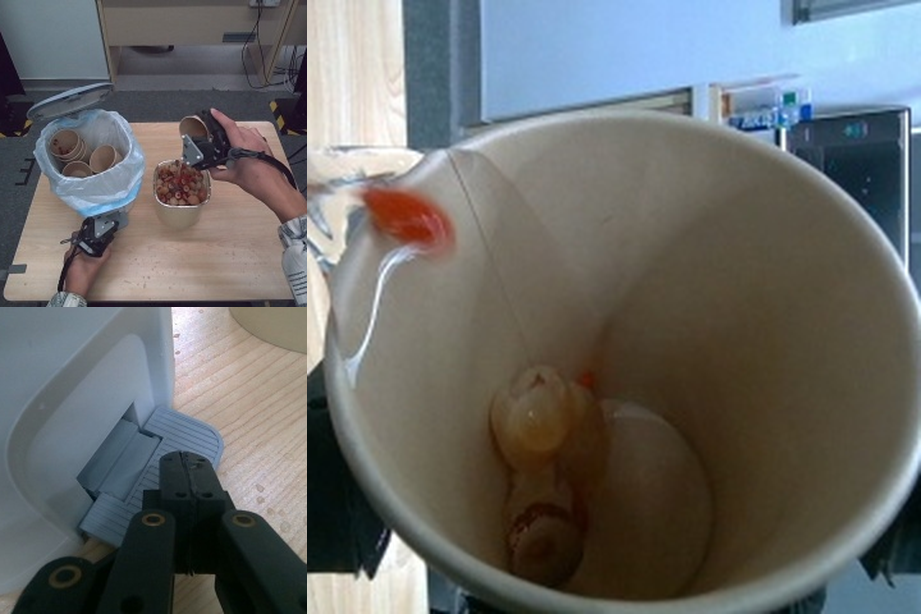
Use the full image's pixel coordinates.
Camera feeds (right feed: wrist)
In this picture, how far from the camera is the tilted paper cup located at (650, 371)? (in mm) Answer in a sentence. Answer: The camera sees the tilted paper cup located at (650, 371) at a depth of 141 mm.
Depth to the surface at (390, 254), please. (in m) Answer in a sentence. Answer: The camera is separated from the surface at (390, 254) by 0.079 m.
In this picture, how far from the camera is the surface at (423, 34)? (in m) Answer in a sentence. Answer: The surface at (423, 34) has a depth from the camera of 1.406 m.
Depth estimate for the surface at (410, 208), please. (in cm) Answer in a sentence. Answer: The camera is separated from the surface at (410, 208) by 8.2 cm.
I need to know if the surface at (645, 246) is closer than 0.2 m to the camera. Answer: yes
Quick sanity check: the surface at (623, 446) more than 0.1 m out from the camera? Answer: yes
